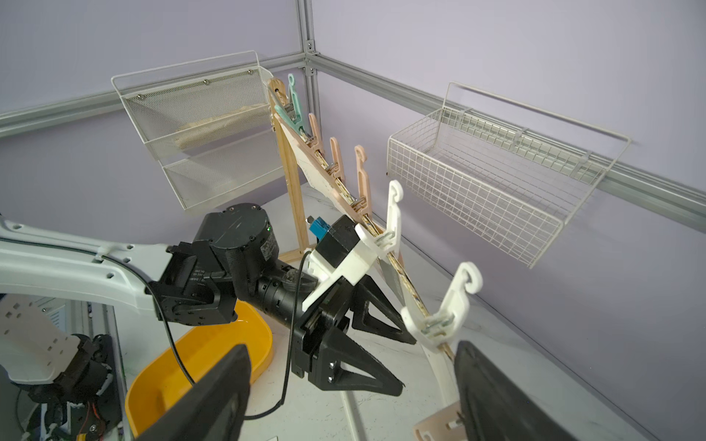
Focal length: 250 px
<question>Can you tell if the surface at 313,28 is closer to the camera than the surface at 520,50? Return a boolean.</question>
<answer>False</answer>
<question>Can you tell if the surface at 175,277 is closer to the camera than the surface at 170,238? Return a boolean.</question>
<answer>True</answer>
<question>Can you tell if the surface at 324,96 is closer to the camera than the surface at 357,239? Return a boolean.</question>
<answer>False</answer>
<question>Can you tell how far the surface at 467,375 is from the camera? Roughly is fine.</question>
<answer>Somewhere near 9 centimeters.</answer>
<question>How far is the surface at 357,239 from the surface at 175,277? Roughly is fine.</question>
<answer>Close to 21 centimeters.</answer>
